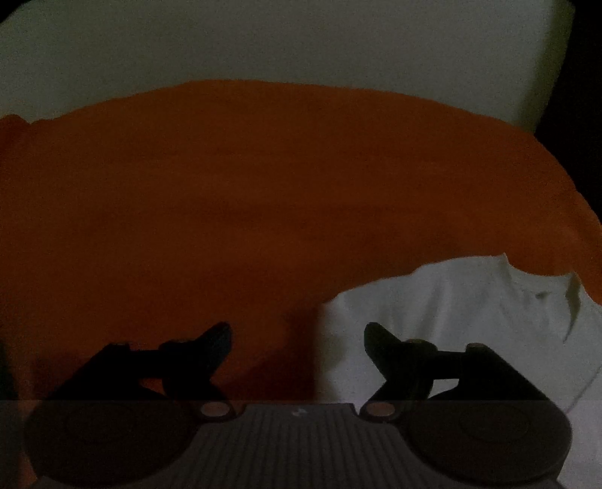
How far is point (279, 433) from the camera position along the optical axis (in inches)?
2.06

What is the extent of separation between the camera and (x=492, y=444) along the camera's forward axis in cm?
4.0

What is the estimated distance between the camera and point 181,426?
5.2 cm

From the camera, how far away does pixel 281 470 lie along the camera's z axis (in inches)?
1.64

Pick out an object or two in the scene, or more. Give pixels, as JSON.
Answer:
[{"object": "orange sheet", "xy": [263, 181]}]

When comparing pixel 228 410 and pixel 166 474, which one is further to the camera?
pixel 228 410

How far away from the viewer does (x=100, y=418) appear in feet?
0.151

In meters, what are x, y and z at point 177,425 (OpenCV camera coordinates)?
(-0.030, 0.041, 0.052)

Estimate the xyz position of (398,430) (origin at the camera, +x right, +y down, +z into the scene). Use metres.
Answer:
(0.022, 0.040, 0.051)

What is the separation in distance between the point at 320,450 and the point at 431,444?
25 millimetres

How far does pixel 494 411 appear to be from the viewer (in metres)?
0.051

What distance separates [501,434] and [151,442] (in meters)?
0.079

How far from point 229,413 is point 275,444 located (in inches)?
0.61

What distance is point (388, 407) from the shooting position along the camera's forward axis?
0.060 metres

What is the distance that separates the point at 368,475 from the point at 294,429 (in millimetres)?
20

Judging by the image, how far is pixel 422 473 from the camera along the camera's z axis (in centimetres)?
3.8
